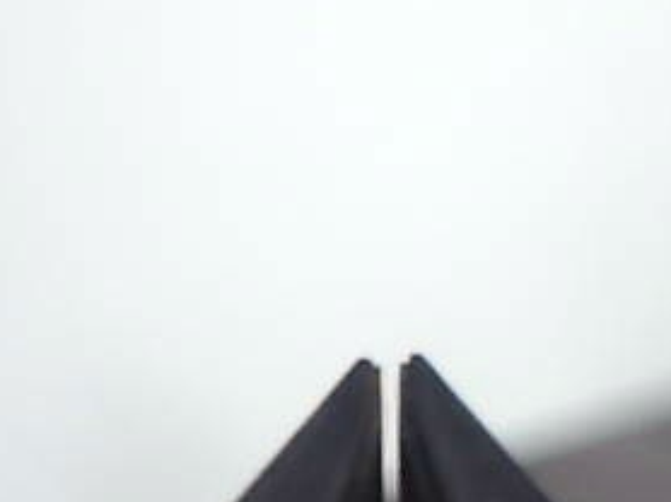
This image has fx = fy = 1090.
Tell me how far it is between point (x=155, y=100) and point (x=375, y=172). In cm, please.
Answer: 16.0
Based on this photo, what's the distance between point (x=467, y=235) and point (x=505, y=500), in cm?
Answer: 71.1
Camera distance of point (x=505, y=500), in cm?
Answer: 9.1
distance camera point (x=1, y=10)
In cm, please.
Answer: 64.9
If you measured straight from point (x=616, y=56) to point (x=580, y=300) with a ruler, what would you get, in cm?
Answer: 19.1
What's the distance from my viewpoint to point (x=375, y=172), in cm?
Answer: 75.7
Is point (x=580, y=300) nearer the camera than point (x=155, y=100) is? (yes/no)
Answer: No.
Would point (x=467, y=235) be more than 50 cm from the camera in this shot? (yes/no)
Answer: Yes.
